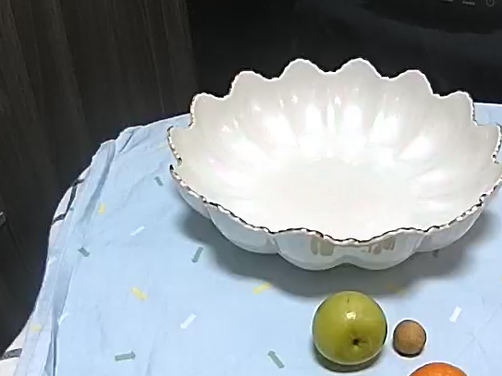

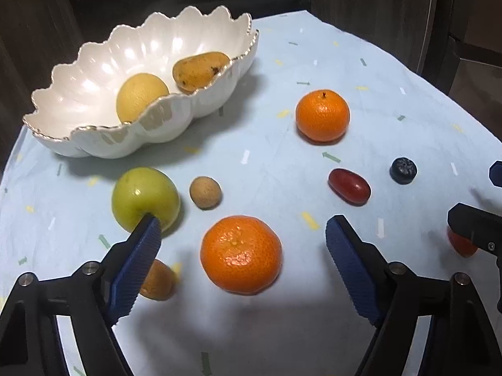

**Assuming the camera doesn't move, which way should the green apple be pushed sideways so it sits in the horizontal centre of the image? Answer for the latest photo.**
right

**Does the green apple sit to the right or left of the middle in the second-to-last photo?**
right

